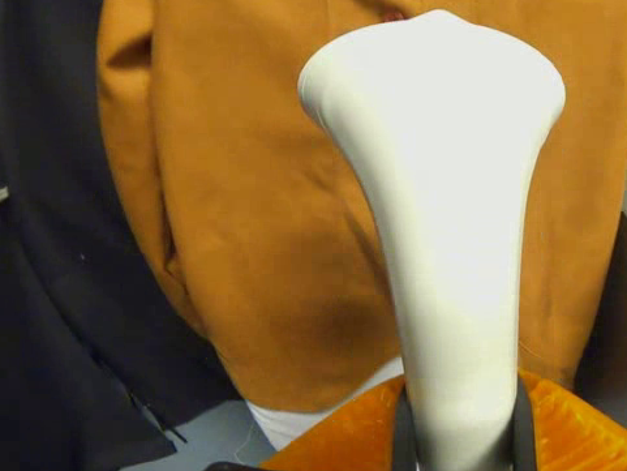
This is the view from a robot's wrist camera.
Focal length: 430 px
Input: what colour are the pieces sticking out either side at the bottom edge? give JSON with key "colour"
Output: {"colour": "orange"}
Input: Find the distance between the surface at 301,64 and the camera. (in cm)
Output: Roughly 27 centimetres.
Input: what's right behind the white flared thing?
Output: a brownish-orange garment
Input: between the brown button-up shirt at pixel 250,102 and the white garment steamer at pixel 445,231 which is further from camera
Output: The brown button-up shirt.
Input: Please determine how far apart the surface at 164,328 and the white garment steamer at pixel 445,231 are. (in cm)
Output: Roughly 101 centimetres.
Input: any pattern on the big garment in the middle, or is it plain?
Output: It's plain, with no printed pattern, just some creases.
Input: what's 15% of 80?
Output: 12
